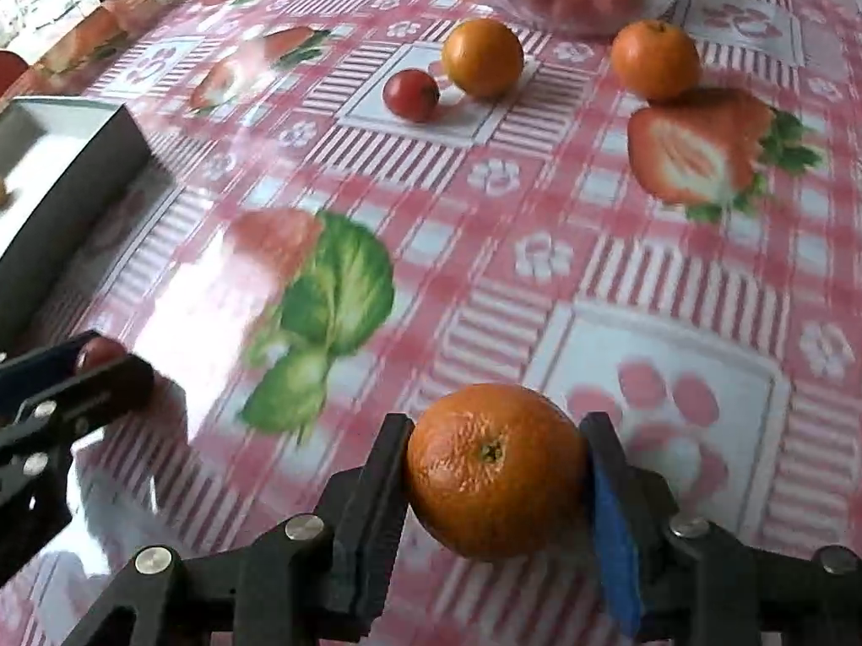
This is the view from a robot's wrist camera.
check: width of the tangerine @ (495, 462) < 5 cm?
yep
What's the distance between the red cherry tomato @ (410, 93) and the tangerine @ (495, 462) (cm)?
roughly 15.9 cm
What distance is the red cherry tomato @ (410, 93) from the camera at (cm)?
roughly 19.9 cm
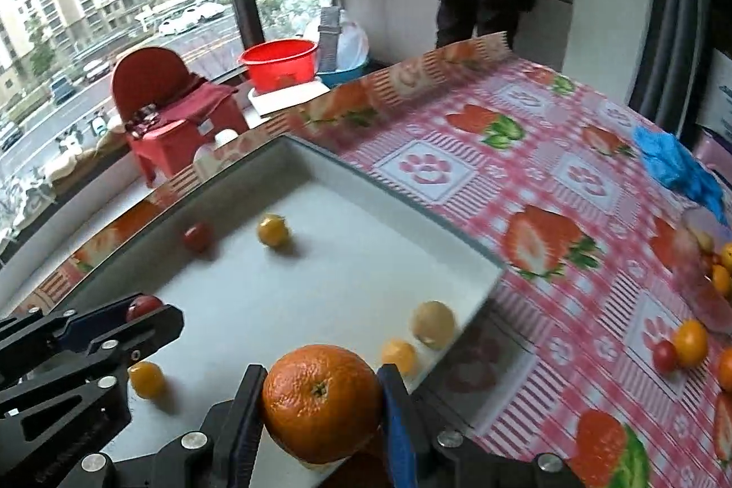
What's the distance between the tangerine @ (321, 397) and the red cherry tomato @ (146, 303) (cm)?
roughly 11.9 cm
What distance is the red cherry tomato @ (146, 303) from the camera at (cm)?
roughly 16.7 cm
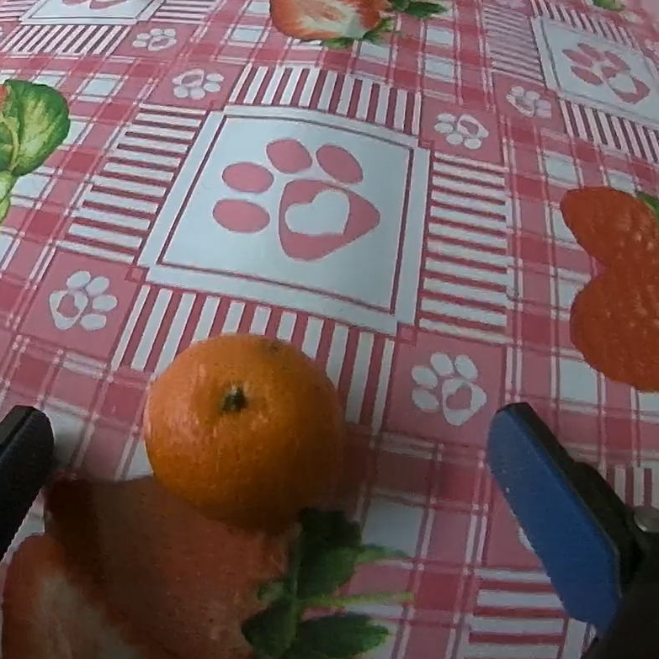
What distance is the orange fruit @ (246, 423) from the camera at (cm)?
roughly 8.7 cm
